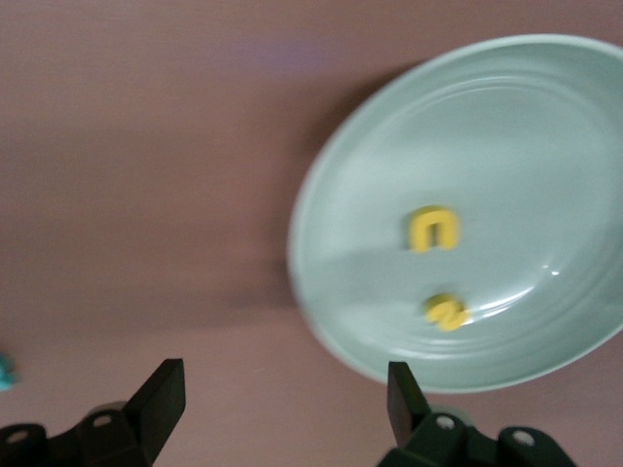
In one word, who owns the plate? Unknown
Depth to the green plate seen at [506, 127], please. 178 millimetres
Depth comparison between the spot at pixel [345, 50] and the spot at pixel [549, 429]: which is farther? the spot at pixel [549, 429]
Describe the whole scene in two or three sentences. A pale green plate sits on a plain pinkish-brown surface, with two small yellow pieces on it, one shaped like an arch. The black tips of a gripper reach in from the bottom edge, and a bit of a teal object shows at the left edge. The picture is somewhat blurry.
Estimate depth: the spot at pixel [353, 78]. 173 millimetres
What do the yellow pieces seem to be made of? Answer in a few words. Possibly plastic or foam
